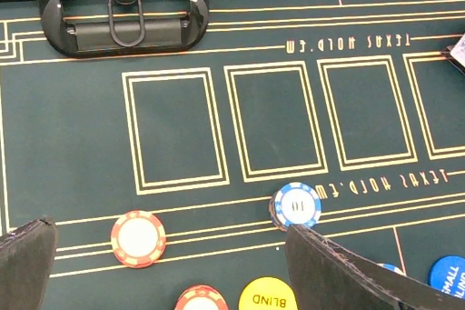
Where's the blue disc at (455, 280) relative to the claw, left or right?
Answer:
right
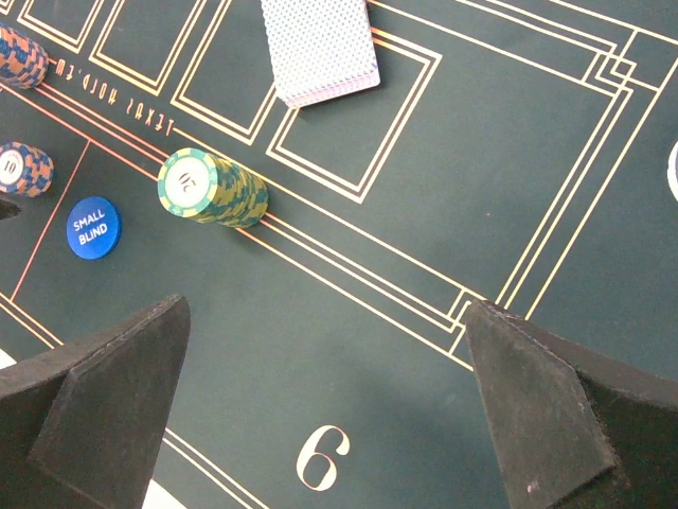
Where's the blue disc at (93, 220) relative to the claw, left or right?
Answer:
left
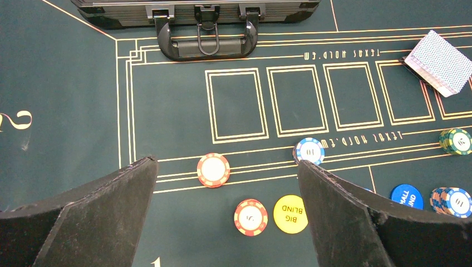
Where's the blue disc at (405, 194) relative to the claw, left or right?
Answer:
right
